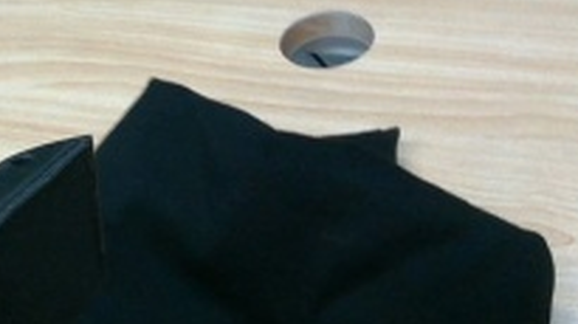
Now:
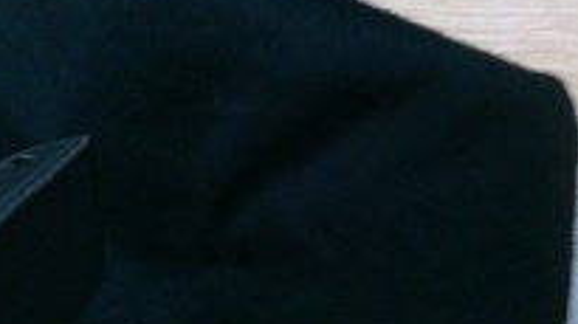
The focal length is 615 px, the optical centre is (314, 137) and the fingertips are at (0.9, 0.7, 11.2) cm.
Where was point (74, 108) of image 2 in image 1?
[226, 230]
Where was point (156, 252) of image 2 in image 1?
out of view
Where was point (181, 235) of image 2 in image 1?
[289, 322]
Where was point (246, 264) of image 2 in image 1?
out of view
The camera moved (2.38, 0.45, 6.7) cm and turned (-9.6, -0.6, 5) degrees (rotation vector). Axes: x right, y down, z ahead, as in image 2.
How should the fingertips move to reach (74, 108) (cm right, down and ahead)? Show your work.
In image 1: (226, 230)
Lens distortion: small
With the camera's turn undone = (226, 230) rotated by (9.6, 0.6, -5) degrees = (237, 133)
Parallax in x = 237 - 74 = 163 px
Pixels from centre = 237 - 314 = -77 px
Depth = (focal length * move right - pixels from centre * move ahead) / parallax = (615 * 2.38 - (-77) * 6.7) / 163 = (1463.7 - (-515.9)) / 163 = 1979.6 / 163 = 12.1 cm
Right of the camera = (x - centre x) * depth / focal length = (74 - 314) * 12.1 / 615 = -4.7 cm
Down from the camera = (y - centre y) * depth / focal length = (108 - 137) * 12.1 / 615 = -0.6 cm
Offset = (right, down, depth) - fingertips = (-4.7, -0.6, 12.1) - (0.9, 0.7, 11.2) = (-5.6, -1.3, 0.9) cm
Is that point where the fingertips would close? no
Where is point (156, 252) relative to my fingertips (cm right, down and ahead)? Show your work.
In image 1: out of view, so can't triangulate
Depth by eye ≈ 11.9 cm
Right of the camera = (x - centre x) * depth / focal length = (156 - 314) * 11.9 / 615 = -3.1 cm
Down from the camera = (y - centre y) * depth / focal length = (252 - 137) * 11.9 / 615 = 2.2 cm
Offset = (right, down, depth) - fingertips = (-3.1, 2.2, 11.9) - (0.9, 0.7, 11.2) = (-4.0, 1.5, 0.7) cm
Is that point where the fingertips would close? maybe
